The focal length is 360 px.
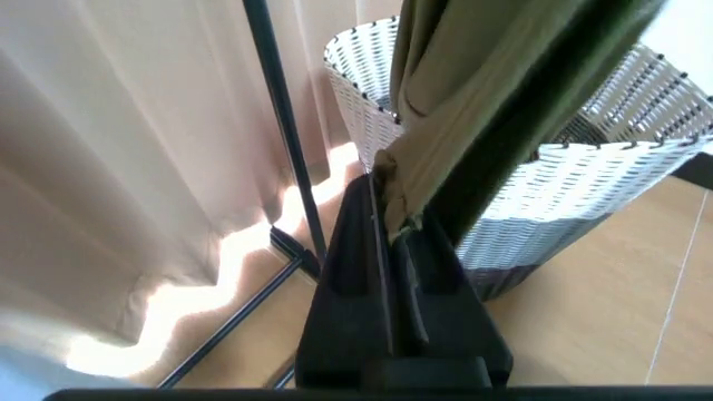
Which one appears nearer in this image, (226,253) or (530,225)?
(530,225)

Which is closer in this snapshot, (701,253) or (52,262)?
(52,262)

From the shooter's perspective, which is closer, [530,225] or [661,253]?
[530,225]

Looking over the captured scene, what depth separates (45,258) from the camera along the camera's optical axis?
48.4 centimetres

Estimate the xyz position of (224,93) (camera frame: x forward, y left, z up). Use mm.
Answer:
(544, 191, 161)

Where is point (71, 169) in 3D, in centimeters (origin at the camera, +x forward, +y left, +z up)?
(44.4, 34.6, 3.7)

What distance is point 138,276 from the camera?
24.10 inches

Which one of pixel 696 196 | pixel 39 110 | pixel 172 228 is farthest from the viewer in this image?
pixel 696 196

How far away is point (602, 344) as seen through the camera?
0.670 metres

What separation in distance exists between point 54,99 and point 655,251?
1.091m

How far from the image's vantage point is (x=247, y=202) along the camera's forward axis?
698 millimetres

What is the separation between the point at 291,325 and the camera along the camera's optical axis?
2.355 feet

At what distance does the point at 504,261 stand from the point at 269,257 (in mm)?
482

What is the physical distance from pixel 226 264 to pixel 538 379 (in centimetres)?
63.8

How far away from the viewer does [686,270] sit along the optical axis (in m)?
0.754

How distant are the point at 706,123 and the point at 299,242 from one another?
0.694 meters

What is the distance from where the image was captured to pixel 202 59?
0.493 metres

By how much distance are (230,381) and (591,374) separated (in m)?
0.655

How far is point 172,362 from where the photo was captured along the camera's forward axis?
68.0 centimetres

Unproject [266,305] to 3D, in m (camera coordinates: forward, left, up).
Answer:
(0.745, 0.175, -0.219)

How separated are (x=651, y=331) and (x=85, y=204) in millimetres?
979

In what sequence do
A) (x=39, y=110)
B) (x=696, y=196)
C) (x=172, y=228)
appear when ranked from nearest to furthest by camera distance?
(x=39, y=110), (x=172, y=228), (x=696, y=196)

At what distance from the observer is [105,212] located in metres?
0.503
